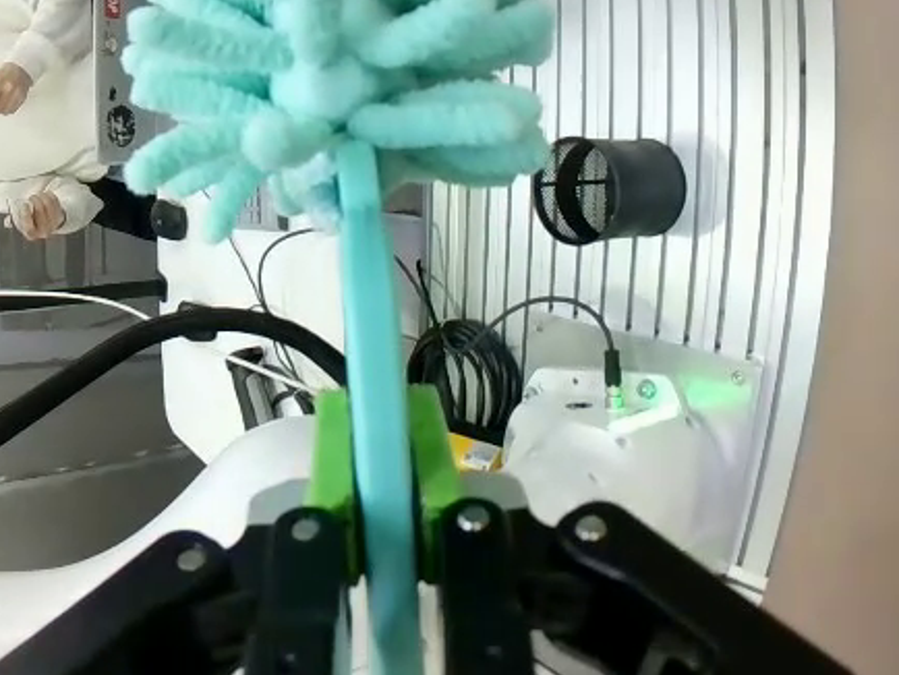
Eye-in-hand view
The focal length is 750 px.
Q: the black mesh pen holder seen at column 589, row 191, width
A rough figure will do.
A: 72 mm
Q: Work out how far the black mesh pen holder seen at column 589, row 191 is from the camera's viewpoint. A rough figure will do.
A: 560 mm
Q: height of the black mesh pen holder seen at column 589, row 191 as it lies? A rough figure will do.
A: 90 mm
